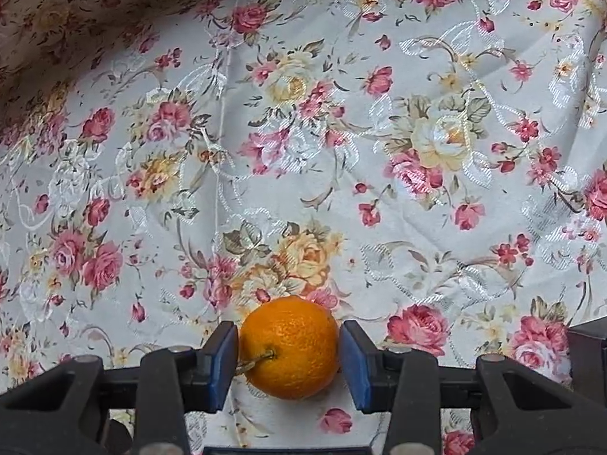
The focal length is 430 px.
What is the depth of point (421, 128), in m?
0.189
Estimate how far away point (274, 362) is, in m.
0.155
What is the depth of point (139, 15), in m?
0.254
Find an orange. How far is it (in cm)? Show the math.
Position in the image: (291, 347)
Opposite edges: (288, 296), (289, 400)
Size in pixels = sqrt((289 - 288)^2 + (400 - 296)^2) = 104 px
Actual size: about 4.1 cm
Distance from the camera = focal length * actual size / size in pixels = 430 * 4.1 / 104 = 17.0 cm
